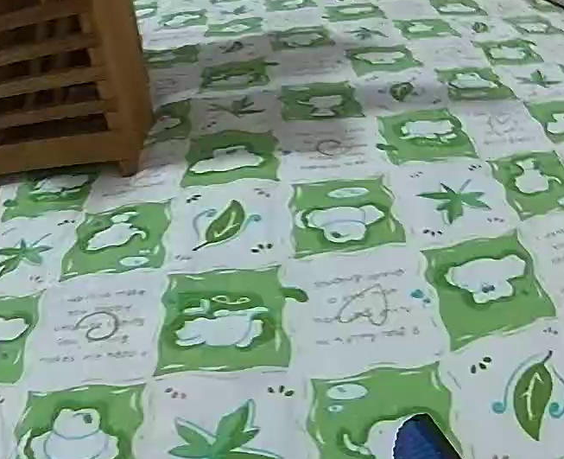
Of the spot at pixel (x=79, y=114) and the spot at pixel (x=370, y=25), the one sitting further away is the spot at pixel (x=370, y=25).
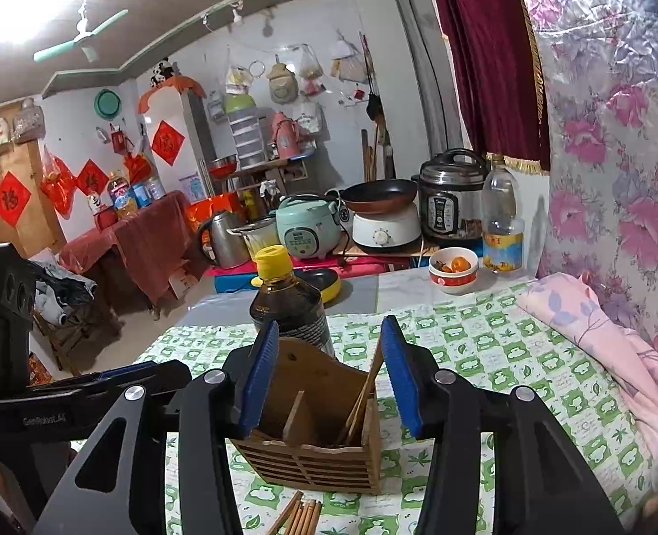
Of the spot at pixel (x=325, y=98) and the spot at pixel (x=236, y=363), the one sitting further away is the spot at pixel (x=325, y=98).
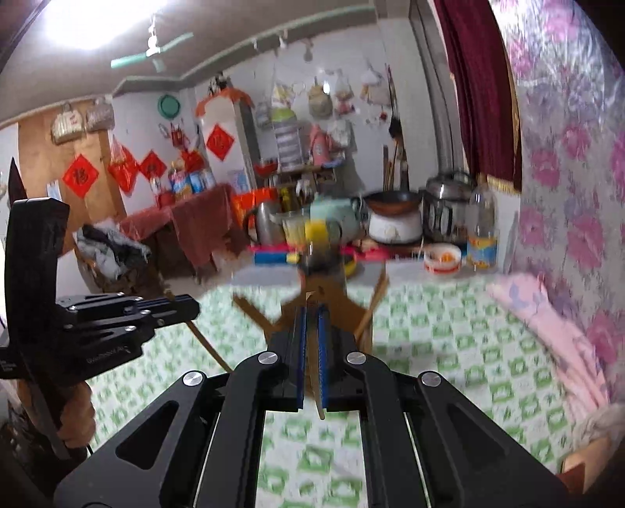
Of the spot at pixel (x=170, y=192) and the spot at pixel (x=418, y=210), the one sitting further away is the spot at pixel (x=170, y=192).
